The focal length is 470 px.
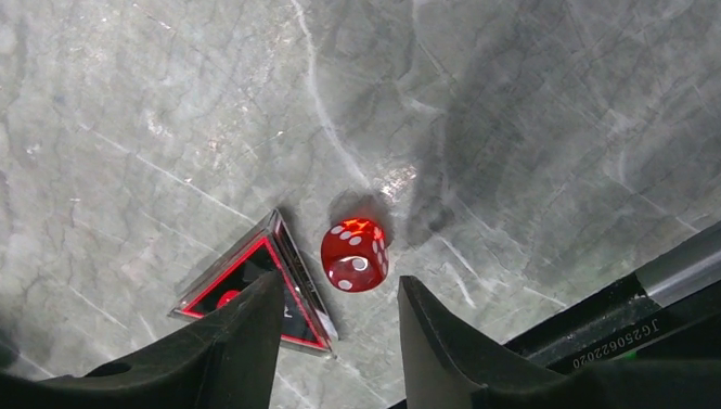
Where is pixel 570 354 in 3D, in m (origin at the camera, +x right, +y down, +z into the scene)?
(0.080, 0.057, 0.176)

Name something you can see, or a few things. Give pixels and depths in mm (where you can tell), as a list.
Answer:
- triangular black-red marker [259, 278]
- loose red die [355, 254]: 143 mm

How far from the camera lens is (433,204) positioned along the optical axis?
14.8cm

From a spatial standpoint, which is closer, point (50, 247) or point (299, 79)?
point (299, 79)

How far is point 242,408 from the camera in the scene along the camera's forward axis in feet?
0.295

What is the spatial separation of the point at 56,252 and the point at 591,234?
0.198 m

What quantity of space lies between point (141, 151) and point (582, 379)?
0.149m

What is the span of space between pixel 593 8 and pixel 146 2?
11.0 centimetres

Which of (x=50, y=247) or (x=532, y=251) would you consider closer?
(x=532, y=251)

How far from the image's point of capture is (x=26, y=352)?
0.235 meters

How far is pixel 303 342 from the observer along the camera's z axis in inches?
7.29

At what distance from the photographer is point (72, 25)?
12.9 centimetres

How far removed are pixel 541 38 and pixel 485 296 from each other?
0.091 metres

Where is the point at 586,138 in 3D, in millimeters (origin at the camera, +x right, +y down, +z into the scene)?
(61, -18, 128)

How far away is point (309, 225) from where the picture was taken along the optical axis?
160 mm

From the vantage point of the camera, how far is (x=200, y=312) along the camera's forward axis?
18.3 cm

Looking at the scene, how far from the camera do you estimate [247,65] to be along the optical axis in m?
0.129

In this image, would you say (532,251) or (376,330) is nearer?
(532,251)
